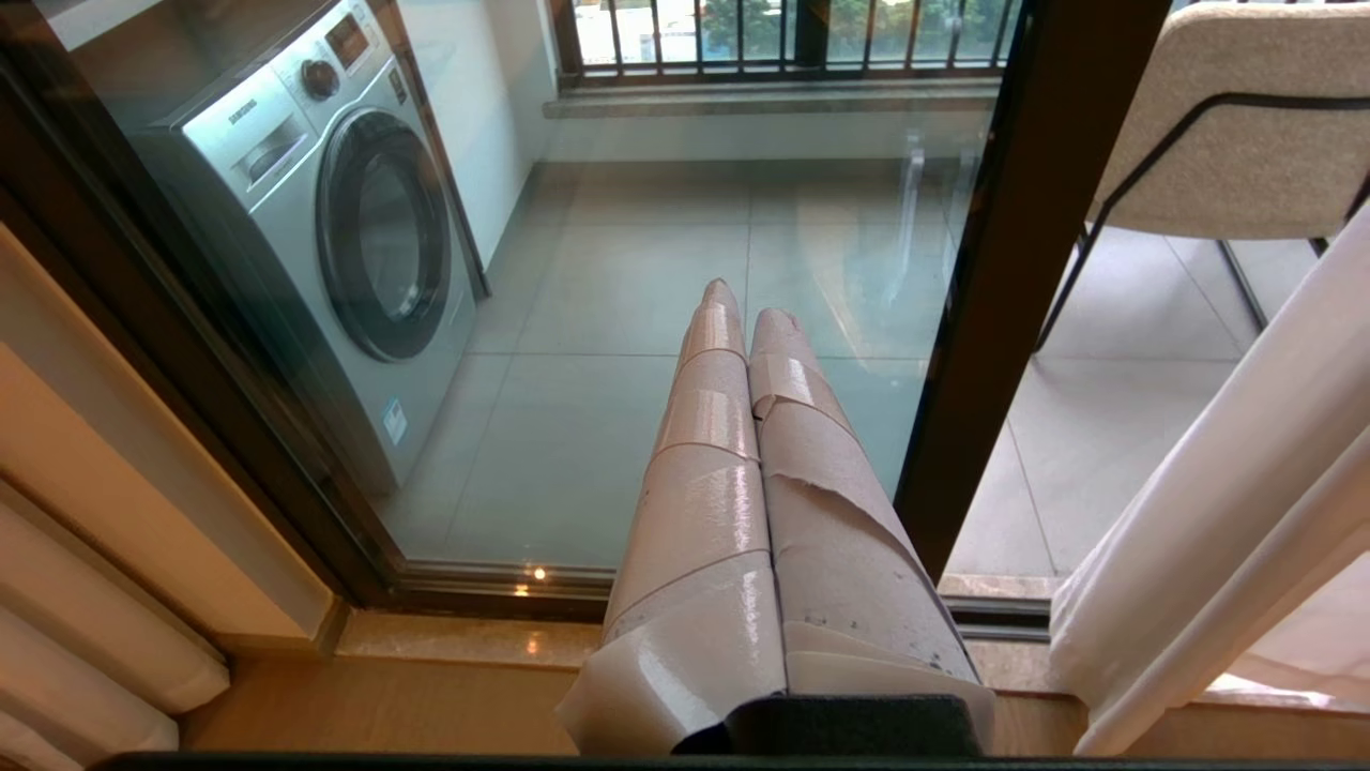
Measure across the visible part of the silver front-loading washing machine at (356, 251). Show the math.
True size: about 41.5 cm
Edge pixels: (244, 65), (443, 397)
Apparent size = sqrt((443 - 244)^2 + (397 - 65)^2) = 387 px
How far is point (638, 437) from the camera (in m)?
0.905
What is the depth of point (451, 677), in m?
1.190
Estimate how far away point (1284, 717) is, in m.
1.086
